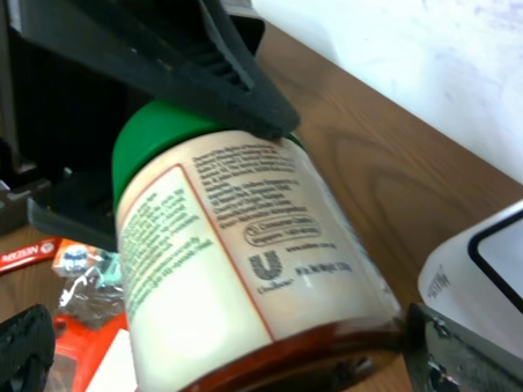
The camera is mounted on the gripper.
Question: In the gripper frame, what is the left/right and up/down move toward the label at 249,271?
Answer: right by 0.6 centimetres; up by 2.5 centimetres

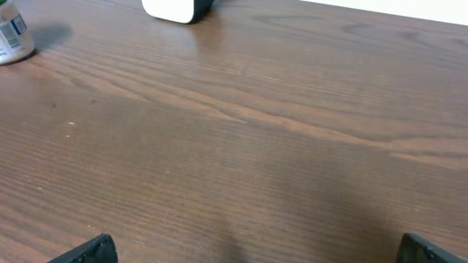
Question: In the gripper frame, what is the left/right and up/down move toward the small jar?
Answer: left by 29.1 centimetres; up by 5.4 centimetres

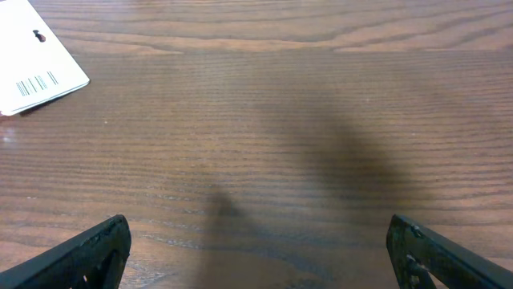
Question: In the gripper frame, what is the left/right and up/down move toward the white card?
Answer: left by 18.9 centimetres; up by 3.3 centimetres

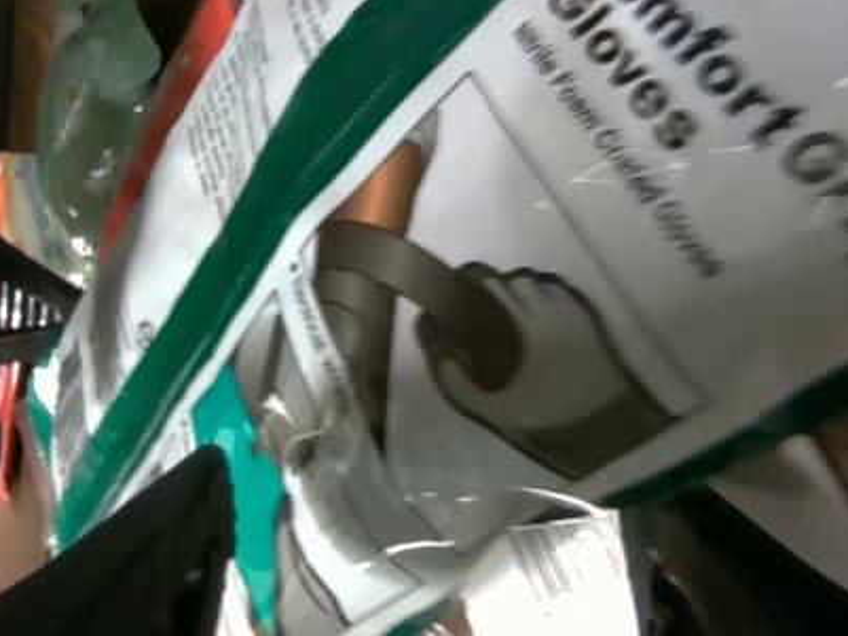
Question: In the gripper frame, what is the left/right and up/down move toward the packet at 540,244?
Answer: right by 1.6 centimetres; up by 3.6 centimetres

